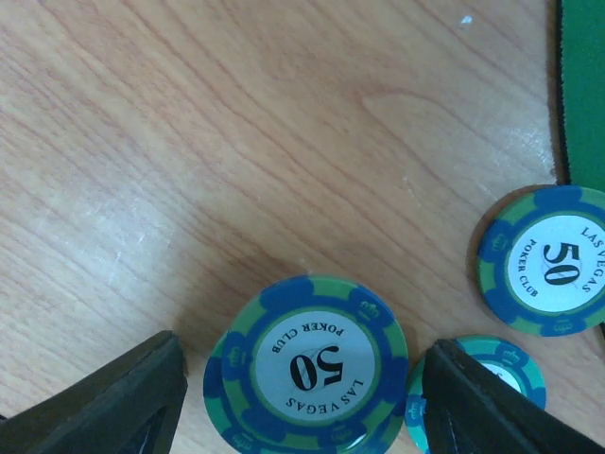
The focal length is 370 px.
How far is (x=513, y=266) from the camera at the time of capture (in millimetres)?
93

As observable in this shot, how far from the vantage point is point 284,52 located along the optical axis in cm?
8.6

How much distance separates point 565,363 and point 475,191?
5.7 centimetres

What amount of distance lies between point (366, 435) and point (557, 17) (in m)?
0.107

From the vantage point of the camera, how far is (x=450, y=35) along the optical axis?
86mm

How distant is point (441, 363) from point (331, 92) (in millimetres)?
68

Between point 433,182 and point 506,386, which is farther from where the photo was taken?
point 433,182

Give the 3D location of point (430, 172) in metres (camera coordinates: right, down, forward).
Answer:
(0.032, -0.013, 0.092)

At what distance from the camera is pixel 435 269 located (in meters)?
0.096

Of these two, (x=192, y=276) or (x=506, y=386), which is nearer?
(x=506, y=386)

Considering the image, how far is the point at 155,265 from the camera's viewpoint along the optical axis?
0.308 ft

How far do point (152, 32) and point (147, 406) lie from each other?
8.1cm

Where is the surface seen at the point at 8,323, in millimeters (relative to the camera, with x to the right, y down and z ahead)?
(-77, 25, 95)

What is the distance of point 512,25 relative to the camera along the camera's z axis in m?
0.086

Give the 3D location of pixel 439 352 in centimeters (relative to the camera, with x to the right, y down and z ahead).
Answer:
(3.1, 2.9, 8.5)

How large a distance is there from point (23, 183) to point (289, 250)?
67 mm

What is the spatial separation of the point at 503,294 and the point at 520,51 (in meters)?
0.060

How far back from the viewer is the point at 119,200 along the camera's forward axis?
91mm

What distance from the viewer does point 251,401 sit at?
0.261 ft

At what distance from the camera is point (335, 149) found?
9.0 centimetres
